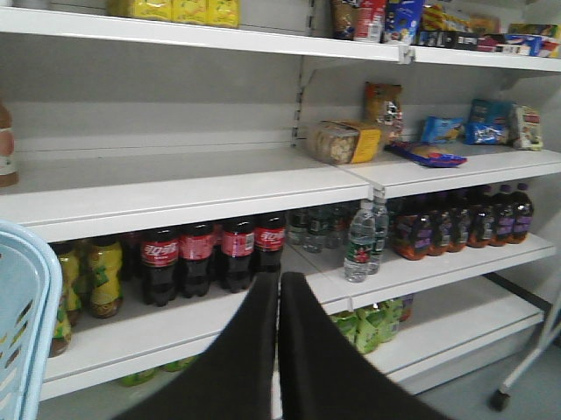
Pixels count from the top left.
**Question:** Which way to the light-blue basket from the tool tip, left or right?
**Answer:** left

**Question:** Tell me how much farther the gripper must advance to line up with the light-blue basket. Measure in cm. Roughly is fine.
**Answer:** 17

